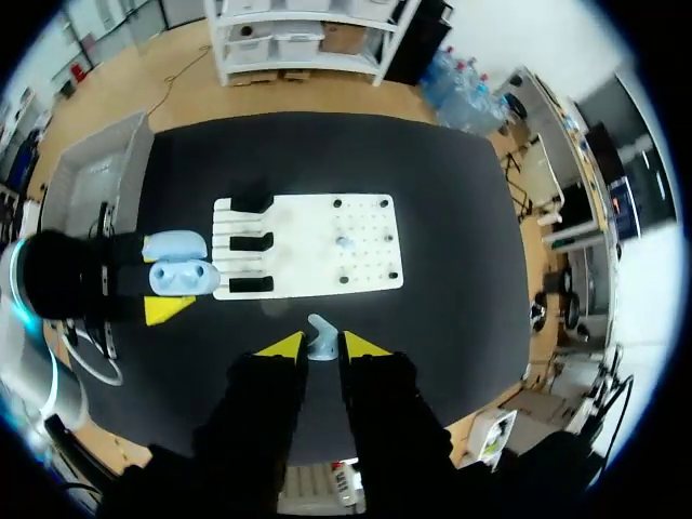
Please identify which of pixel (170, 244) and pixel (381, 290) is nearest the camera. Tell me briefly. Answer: Going with pixel (170, 244).
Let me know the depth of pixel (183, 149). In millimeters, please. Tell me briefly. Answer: It's 338 mm away.
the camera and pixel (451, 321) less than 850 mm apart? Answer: Yes
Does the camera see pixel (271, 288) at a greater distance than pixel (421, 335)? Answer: No
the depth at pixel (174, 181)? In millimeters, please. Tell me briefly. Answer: 326 mm from the camera.
